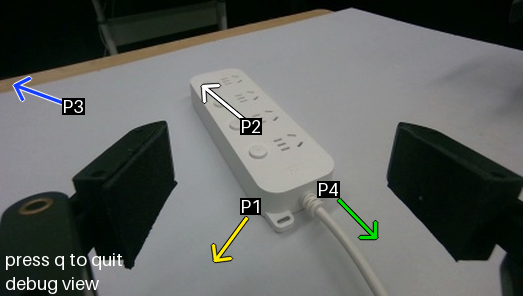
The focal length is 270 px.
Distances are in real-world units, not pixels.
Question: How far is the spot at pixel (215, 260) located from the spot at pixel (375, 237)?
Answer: Approx. 11.8 centimeters

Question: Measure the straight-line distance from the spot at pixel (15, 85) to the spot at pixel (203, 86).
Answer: Approx. 32.6 centimeters

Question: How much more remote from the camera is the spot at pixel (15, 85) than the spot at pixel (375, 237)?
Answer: Approx. 20.8 centimeters

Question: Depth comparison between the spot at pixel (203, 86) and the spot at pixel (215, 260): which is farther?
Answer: The spot at pixel (203, 86)

